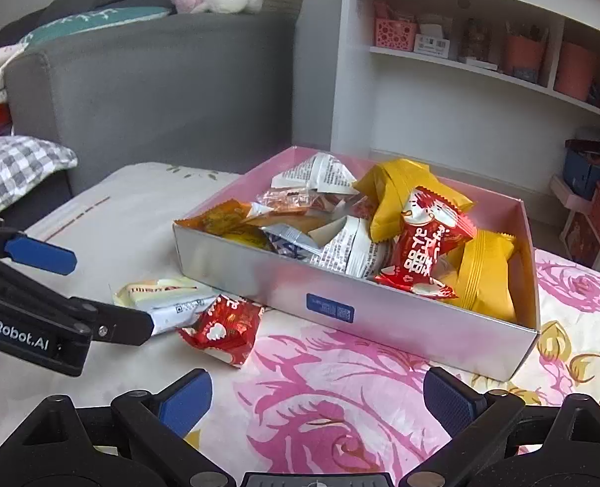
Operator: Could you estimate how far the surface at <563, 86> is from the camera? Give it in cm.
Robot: 70.9 centimetres or so.
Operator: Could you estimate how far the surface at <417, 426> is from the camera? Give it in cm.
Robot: 17.5 centimetres or so.
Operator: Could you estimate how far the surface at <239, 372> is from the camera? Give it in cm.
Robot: 20.9 centimetres or so.
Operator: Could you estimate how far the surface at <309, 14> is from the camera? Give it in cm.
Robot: 99.0 centimetres or so.
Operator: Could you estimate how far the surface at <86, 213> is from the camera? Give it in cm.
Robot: 36.8 centimetres or so.
